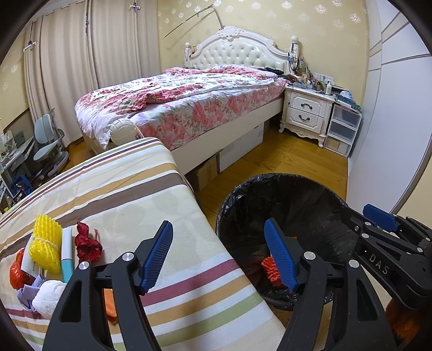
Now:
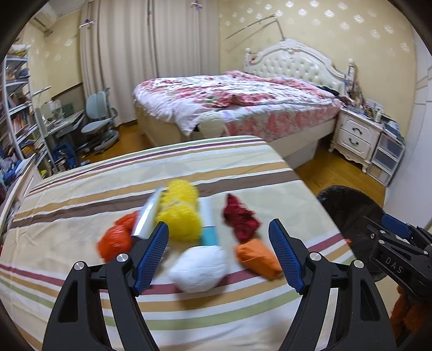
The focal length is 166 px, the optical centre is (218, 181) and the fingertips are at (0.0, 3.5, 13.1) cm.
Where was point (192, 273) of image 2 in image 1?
[40, 304]
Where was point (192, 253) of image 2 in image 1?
[42, 287]
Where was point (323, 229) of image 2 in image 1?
[195, 258]
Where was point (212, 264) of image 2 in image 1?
[51, 298]
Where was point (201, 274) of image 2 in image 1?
[46, 306]
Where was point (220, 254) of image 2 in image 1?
[57, 290]
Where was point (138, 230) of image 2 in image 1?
[23, 266]
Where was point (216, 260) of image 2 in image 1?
[53, 295]
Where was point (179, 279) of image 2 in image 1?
[36, 308]
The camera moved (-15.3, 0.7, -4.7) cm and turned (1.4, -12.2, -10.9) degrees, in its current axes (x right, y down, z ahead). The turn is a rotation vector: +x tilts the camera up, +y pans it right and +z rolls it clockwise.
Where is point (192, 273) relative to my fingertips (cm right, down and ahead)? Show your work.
In image 1: (40, 304)
Lens distortion: too large to triangulate
Depth ≈ 12.5 cm
Right of the camera ≈ -2.2 cm
Down from the camera ≈ 7.8 cm
Offset = (right, down, depth) - fingertips = (-2.2, 7.8, 12.5) - (0.0, 3.5, 13.1) = (-2.2, 4.3, -0.6) cm
If I closed now, would that point be between the fingertips? no
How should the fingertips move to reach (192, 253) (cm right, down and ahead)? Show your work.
In image 1: (42, 287)
Lens distortion: too large to triangulate
Depth ≈ 14.3 cm
Right of the camera ≈ -2.4 cm
Down from the camera ≈ 6.7 cm
Offset = (right, down, depth) - fingertips = (-2.4, 6.7, 14.3) - (0.0, 3.5, 13.1) = (-2.4, 3.2, 1.2) cm
If I closed now, would that point be between the fingertips? no
